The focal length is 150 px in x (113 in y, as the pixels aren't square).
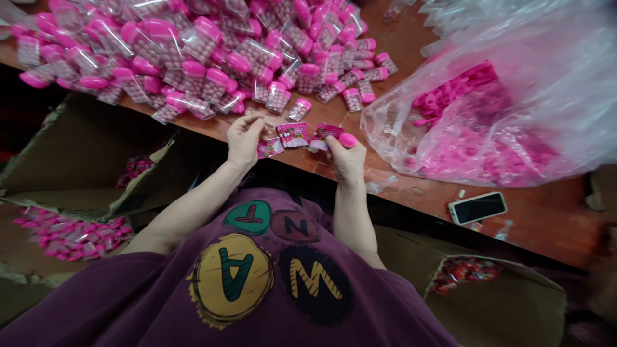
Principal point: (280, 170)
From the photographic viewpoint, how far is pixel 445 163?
395mm

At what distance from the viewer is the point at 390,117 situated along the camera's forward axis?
16.06 inches

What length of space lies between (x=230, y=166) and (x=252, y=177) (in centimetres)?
21.0

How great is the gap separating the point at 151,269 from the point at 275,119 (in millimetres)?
401

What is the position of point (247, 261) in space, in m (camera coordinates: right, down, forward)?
(-0.038, 0.137, 0.173)

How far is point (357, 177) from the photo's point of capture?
29.6cm

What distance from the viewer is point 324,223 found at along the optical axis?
1.318 feet

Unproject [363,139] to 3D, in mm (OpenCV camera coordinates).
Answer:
(222, -110, 403)

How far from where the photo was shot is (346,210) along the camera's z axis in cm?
31.4

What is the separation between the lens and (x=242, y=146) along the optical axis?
0.261 m

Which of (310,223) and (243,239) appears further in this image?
(310,223)

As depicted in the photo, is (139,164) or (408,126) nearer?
(408,126)

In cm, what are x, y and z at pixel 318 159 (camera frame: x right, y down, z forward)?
(10.0, -4.0, 39.2)

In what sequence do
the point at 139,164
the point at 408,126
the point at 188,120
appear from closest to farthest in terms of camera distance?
1. the point at 188,120
2. the point at 408,126
3. the point at 139,164

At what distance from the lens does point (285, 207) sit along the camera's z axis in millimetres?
315

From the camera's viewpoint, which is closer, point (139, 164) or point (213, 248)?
point (213, 248)

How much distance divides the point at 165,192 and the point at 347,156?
2.048ft

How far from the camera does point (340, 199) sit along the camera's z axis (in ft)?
1.070

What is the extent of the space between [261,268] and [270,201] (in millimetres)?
151

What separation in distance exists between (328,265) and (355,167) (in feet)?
0.708

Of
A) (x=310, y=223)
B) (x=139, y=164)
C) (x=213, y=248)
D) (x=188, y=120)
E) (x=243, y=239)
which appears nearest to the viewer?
(x=213, y=248)

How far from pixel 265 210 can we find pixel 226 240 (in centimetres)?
9.8

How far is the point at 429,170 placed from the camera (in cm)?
40.5
